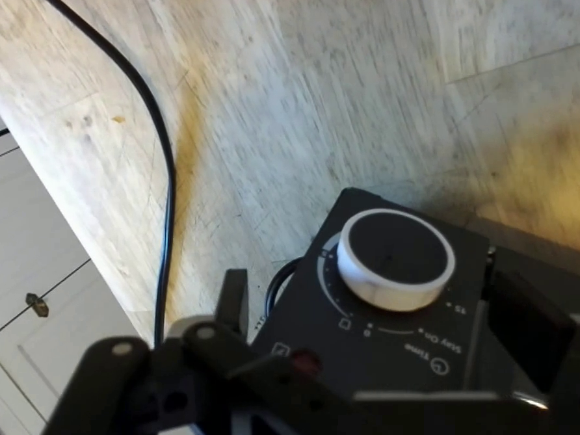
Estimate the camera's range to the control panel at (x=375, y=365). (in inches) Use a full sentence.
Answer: The estimated depth of the control panel at (x=375, y=365) from the camera is 7 in.
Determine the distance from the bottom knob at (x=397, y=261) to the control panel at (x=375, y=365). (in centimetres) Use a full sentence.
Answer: The distance of the bottom knob at (x=397, y=261) from the control panel at (x=375, y=365) is about 4 cm.
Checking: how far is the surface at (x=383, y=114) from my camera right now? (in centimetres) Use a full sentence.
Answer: Looking through the camera, the surface at (x=383, y=114) is about 24 cm away.
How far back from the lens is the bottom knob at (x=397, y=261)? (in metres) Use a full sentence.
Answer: In this image, the depth of the bottom knob at (x=397, y=261) is roughly 0.18 m.
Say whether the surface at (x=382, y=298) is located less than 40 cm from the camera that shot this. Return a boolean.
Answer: True
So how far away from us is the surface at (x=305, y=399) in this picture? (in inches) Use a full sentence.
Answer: In this image, the depth of the surface at (x=305, y=399) is roughly 3 in.
